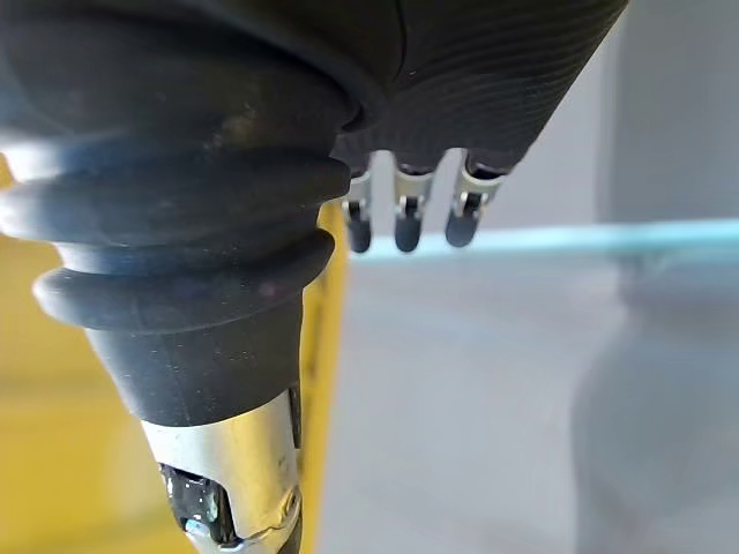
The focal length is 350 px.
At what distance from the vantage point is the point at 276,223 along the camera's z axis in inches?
2.41

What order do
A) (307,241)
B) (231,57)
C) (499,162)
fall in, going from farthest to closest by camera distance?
1. (499,162)
2. (307,241)
3. (231,57)

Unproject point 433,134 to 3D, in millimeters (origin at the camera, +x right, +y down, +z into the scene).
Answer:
(18, -38, 85)

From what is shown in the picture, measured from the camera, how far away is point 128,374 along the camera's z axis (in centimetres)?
6.7

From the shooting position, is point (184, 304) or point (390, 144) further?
point (390, 144)

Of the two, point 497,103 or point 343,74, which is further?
point 497,103

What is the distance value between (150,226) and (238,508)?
7.2 centimetres

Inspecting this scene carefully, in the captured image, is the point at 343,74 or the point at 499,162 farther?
the point at 499,162

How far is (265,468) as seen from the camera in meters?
0.087

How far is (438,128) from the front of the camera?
8.1 cm

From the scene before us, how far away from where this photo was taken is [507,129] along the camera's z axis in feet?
0.272

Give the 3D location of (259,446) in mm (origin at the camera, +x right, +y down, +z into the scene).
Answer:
(-24, 38, 84)

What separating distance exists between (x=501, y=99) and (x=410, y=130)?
2.1 centimetres

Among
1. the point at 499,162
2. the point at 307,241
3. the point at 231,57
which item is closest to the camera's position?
the point at 231,57

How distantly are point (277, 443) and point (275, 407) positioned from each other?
12mm

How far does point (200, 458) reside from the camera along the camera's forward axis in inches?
3.06

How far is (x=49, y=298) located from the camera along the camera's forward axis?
0.056 metres

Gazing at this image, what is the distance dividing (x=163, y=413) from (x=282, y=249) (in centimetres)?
4.3

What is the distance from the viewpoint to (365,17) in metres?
0.049

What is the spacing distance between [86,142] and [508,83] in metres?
0.071

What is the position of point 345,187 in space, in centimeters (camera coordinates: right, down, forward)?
(-0.3, -2.0, 6.9)

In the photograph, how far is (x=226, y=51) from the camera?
4.3cm

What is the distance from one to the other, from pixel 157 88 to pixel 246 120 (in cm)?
1.1
